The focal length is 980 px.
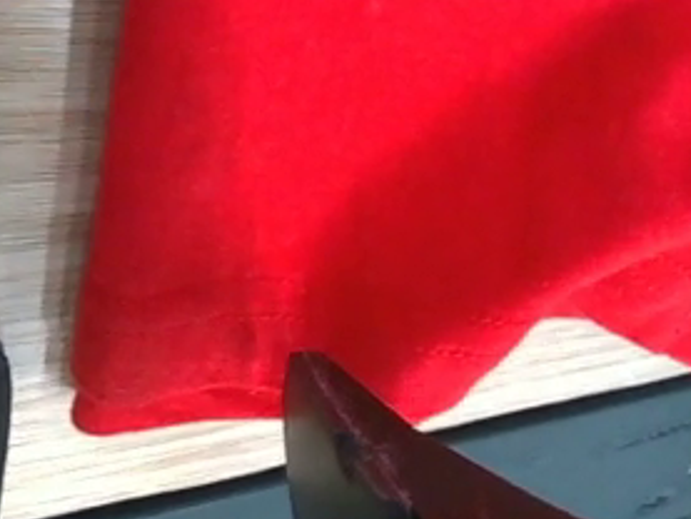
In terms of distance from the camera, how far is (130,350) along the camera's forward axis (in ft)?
0.474

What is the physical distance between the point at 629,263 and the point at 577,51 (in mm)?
49

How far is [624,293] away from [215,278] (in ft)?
0.341

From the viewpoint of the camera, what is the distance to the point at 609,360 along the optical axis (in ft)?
0.803

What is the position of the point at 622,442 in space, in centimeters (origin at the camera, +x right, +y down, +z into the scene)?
(7.0, 4.7, 26.9)

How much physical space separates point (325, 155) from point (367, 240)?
20mm

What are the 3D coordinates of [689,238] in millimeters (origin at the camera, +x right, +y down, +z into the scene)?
(65, -4, 203)

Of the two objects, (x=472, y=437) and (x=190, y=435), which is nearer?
(x=190, y=435)

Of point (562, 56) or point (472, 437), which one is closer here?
point (562, 56)

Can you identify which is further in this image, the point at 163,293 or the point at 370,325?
the point at 370,325

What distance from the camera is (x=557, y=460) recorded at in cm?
25.5

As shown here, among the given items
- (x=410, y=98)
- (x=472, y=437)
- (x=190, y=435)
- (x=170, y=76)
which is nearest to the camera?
(x=170, y=76)

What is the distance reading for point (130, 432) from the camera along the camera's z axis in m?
0.168

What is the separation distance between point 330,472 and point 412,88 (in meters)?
0.064

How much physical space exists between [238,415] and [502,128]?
0.065 m

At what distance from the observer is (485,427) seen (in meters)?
0.232

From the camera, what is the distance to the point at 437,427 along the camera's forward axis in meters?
0.222

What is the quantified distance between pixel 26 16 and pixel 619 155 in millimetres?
109

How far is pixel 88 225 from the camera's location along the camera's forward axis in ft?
0.454

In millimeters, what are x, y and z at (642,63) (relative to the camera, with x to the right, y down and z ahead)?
(49, -33, 176)

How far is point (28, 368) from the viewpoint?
0.483ft

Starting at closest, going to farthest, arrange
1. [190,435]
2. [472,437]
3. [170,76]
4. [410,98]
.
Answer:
[170,76] → [410,98] → [190,435] → [472,437]

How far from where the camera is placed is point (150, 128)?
128mm
